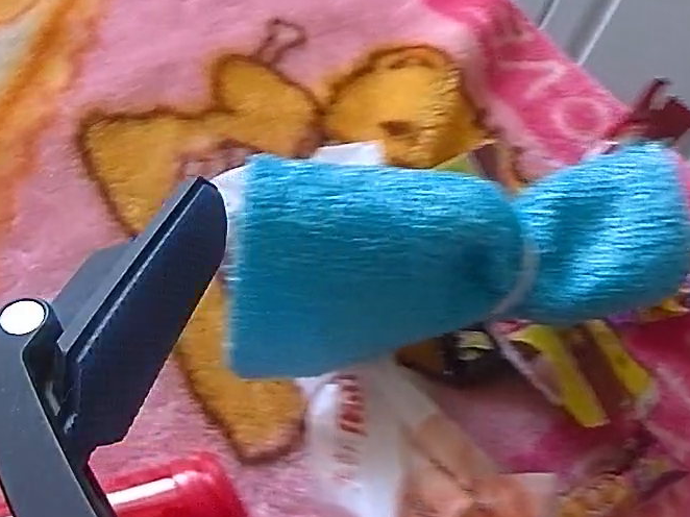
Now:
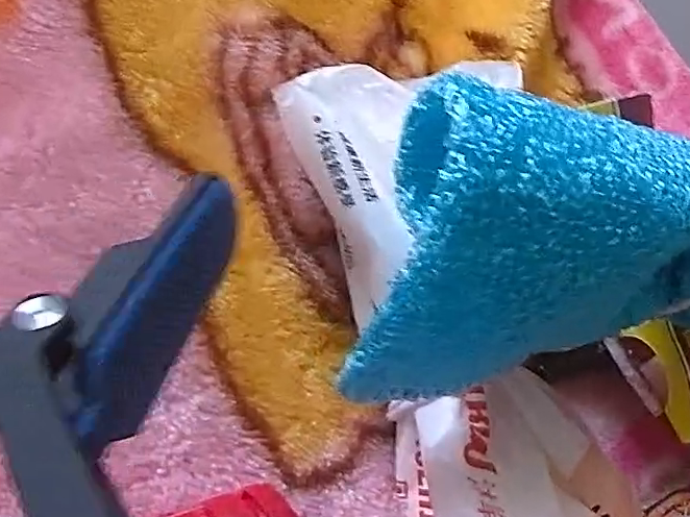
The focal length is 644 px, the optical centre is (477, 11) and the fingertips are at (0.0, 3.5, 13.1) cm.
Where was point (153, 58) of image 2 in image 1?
[133, 184]
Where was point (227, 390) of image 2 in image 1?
[194, 397]
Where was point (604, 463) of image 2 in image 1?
[444, 427]
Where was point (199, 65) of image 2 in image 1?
[165, 183]
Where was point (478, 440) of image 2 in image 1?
[352, 413]
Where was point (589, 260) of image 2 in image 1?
[353, 263]
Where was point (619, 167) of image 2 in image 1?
[370, 198]
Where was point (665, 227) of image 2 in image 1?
[411, 236]
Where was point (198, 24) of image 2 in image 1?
[163, 156]
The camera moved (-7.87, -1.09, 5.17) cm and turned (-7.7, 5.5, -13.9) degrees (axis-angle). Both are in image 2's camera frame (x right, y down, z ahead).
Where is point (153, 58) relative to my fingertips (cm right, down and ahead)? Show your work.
Match in image 1: (133, 184)
Lens distortion: too large to triangulate
Depth ≈ 16.7 cm
Right of the camera ≈ -9.3 cm
Down from the camera ≈ 1.4 cm
Offset = (right, down, depth) - fingertips = (-9.3, 1.4, 16.7) - (0.0, 3.5, 13.1) = (-9.3, -2.1, 3.6) cm
Is that point where the fingertips would close? no
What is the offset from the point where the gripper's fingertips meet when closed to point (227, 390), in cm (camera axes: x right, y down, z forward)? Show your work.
Match in image 1: (194, 397)
Lens distortion: too large to triangulate
Depth ≈ 12.4 cm
Right of the camera ≈ -5.9 cm
Down from the camera ≈ 8.9 cm
Offset = (right, down, depth) - fingertips = (-5.9, 8.9, 12.4) - (0.0, 3.5, 13.1) = (-5.9, 5.4, -0.7) cm
Is that point where the fingertips would close? no
